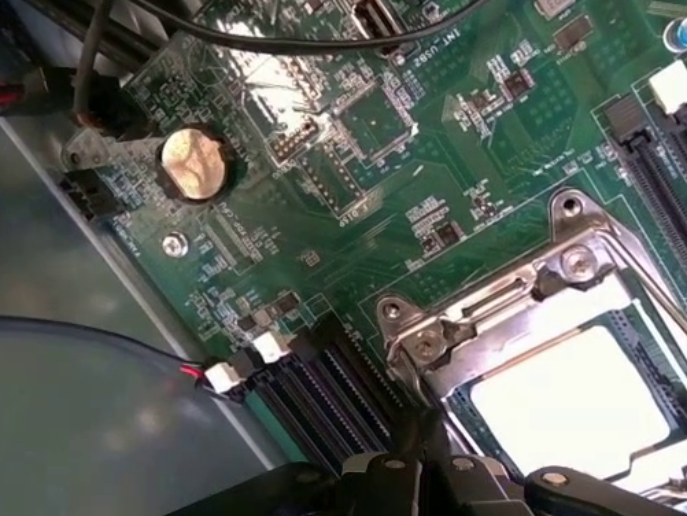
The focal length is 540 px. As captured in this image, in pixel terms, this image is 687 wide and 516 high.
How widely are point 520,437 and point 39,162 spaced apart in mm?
164

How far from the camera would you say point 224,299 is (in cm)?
17.3

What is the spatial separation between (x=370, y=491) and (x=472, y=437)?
0.240 feet

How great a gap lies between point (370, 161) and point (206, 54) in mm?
54

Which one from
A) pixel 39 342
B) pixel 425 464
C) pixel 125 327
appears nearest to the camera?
pixel 425 464

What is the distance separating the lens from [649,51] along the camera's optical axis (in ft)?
0.39

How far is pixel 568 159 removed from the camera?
5.17 inches

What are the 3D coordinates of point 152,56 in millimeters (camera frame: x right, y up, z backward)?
(-53, 56, -156)

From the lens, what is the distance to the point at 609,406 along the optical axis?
13.8 centimetres

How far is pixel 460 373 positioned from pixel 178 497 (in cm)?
8.4

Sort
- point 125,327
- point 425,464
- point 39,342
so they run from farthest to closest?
point 125,327 > point 39,342 > point 425,464

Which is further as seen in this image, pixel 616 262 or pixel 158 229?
pixel 158 229

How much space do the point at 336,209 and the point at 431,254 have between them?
0.03m

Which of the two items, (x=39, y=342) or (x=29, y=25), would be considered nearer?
(x=39, y=342)

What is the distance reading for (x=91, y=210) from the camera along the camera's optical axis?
0.16m

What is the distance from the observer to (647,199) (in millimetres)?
126

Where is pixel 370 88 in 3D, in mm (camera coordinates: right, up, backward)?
(7, 44, -141)

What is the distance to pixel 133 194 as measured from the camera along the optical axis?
0.17 m

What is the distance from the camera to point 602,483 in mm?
98

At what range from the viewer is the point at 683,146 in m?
0.12

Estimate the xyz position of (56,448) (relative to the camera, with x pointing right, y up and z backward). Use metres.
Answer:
(-0.067, -0.045, -0.128)

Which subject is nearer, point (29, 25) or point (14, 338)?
point (14, 338)

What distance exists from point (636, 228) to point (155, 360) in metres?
0.14
